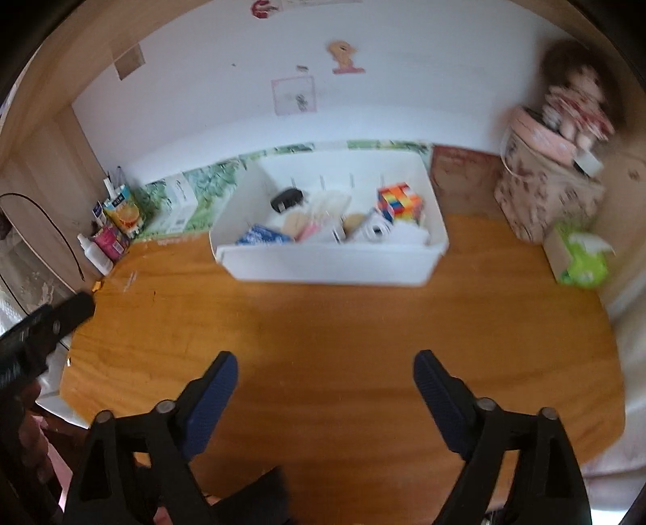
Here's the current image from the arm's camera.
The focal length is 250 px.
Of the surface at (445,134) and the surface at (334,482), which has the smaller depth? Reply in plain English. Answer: Pretty sure it's the surface at (334,482).
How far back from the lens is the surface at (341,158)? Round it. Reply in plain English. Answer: Looks like 16 in.
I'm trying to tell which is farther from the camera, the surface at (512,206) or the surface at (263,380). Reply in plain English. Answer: the surface at (512,206)
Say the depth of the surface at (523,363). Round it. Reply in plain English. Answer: Somewhere near 10 in.
